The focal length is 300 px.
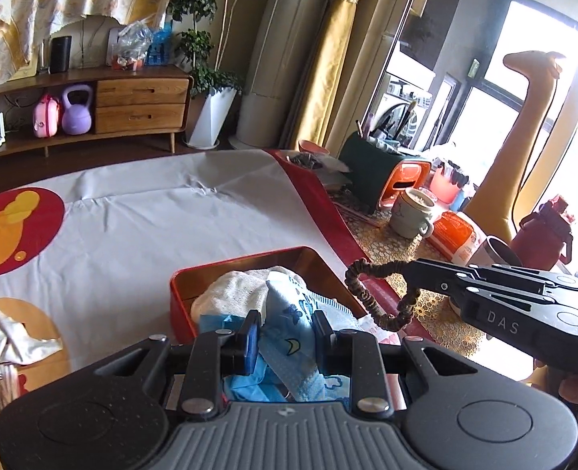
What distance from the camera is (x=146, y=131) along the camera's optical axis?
145.0 cm

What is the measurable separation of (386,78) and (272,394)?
187.5 centimetres

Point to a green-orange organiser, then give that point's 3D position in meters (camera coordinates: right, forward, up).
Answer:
[389,175], at (0.199, 0.566, 0.119)

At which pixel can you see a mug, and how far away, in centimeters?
[410, 215], 57.6 centimeters

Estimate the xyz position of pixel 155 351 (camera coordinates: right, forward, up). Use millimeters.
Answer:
(-40, 78, -34)

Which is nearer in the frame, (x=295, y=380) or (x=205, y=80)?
(x=295, y=380)

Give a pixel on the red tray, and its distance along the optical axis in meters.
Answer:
(177, 299), 0.263 meters

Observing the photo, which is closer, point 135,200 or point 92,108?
point 135,200

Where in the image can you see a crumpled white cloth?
[4,335]

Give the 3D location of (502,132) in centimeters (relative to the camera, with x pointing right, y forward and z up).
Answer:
(204.2, 222.0, 99.8)

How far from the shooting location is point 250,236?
18.55 inches

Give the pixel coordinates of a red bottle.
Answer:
(545, 235)

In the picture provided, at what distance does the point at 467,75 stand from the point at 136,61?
2.789m

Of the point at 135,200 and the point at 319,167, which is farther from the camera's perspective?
the point at 319,167

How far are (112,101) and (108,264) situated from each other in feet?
4.343

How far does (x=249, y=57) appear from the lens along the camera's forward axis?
5.453 ft

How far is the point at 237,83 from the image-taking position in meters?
1.638

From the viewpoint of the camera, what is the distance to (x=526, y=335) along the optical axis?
10.0 cm

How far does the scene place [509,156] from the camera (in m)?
0.866

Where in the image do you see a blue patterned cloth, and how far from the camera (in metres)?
[288,323], 0.128 metres

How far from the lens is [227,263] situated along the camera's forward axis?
0.317m

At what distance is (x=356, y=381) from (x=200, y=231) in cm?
40.9

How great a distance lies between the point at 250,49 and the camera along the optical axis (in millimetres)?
1625
